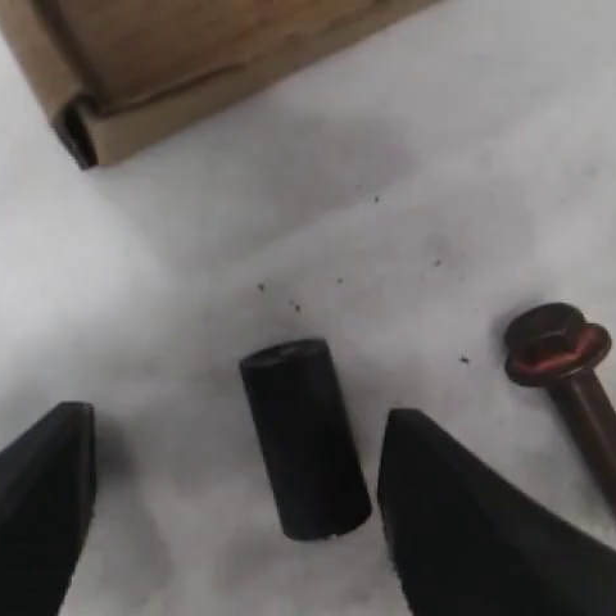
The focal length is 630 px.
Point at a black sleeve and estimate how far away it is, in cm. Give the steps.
Location: (306, 440)
Opposite edges: (280, 343), (332, 537)
Apparent size = √((332 - 280)² + (537 - 343)²) = 201 px
Actual size ≈ 3.8 cm
Distance from the camera = focal length × actual size / apparent size = 630 × 3.8 / 201 = 11.9 cm
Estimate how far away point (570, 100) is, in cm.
14.9
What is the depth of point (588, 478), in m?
0.149
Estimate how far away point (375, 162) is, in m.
0.142
